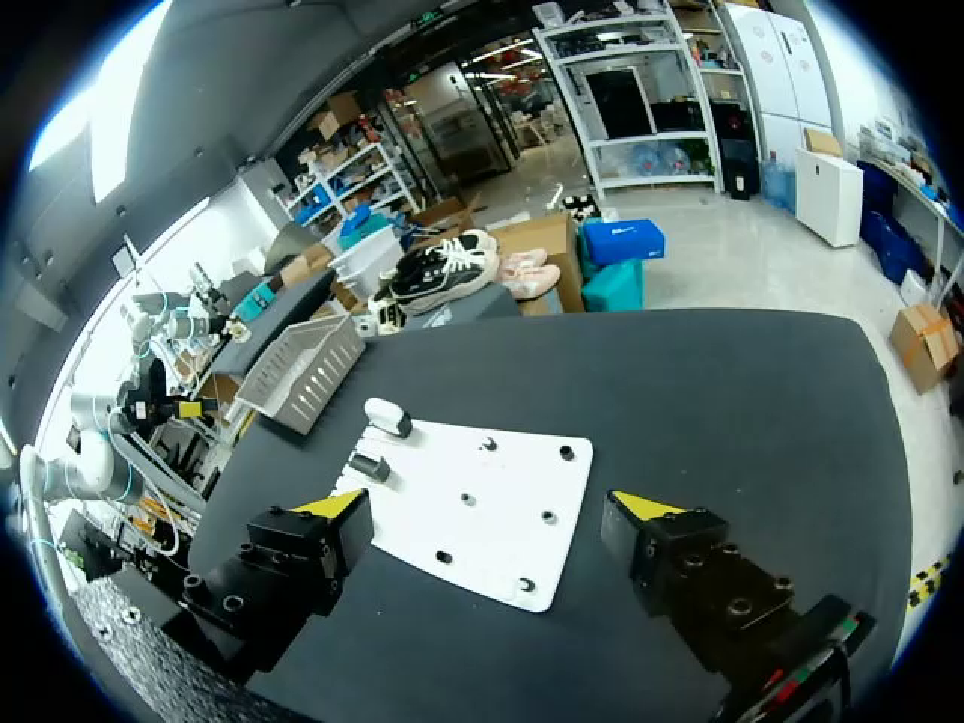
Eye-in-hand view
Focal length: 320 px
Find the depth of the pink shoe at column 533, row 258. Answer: The picture puts the pink shoe at column 533, row 258 at a depth of 97.6 centimeters.
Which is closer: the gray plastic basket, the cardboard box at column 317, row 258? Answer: The gray plastic basket and the cardboard box at column 317, row 258 differ in depth, and the closer of them is the gray plastic basket.
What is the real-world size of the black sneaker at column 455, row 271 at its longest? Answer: The length of the black sneaker at column 455, row 271 is about 29.0 centimeters.
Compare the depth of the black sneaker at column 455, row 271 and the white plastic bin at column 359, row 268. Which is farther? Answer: Comparing the white plastic bin at column 359, row 268 and the black sneaker at column 455, row 271, the more distant object is the white plastic bin.
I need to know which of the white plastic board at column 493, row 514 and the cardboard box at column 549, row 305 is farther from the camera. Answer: Of the white plastic board at column 493, row 514 and the cardboard box at column 549, row 305, the one farther from the camera is the cardboard box.
